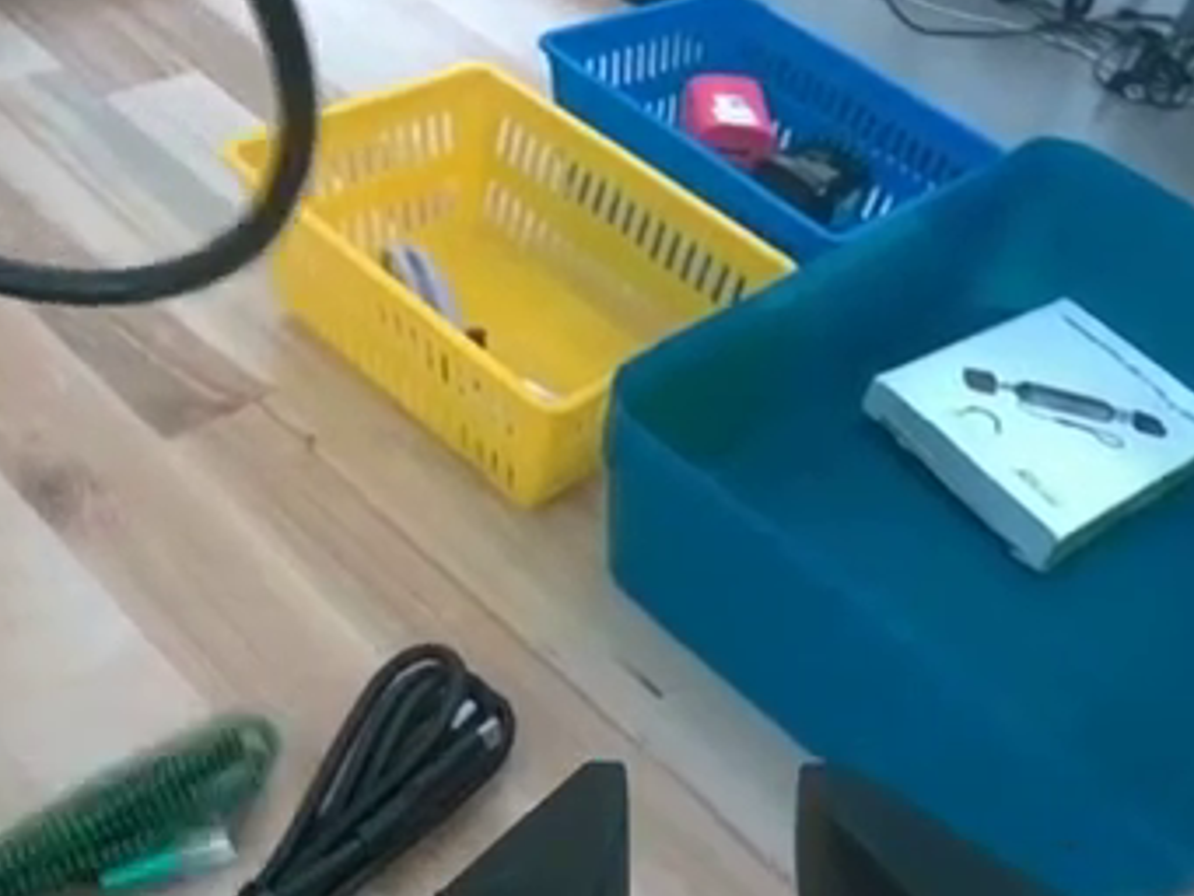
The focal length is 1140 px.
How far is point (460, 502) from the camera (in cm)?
35.1
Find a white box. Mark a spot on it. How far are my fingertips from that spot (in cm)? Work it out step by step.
Where the fingertips would meet: pixel (718, 803), depth ≈ 10.9 cm
White box: pixel (1059, 428), depth ≈ 38.5 cm
Ahead = object depth - fingertip depth = 38.5 - 10.9 = 27.6 cm
Right of the fingertips ≈ 14.2 cm
Down from the fingertips ≈ -8.0 cm
Straight-line distance = √(ahead² + right² + down²) = √(27.6² + 14.2² + (-8.0)²) = 32.1 cm
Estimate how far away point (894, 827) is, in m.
0.09
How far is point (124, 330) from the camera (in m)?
0.38
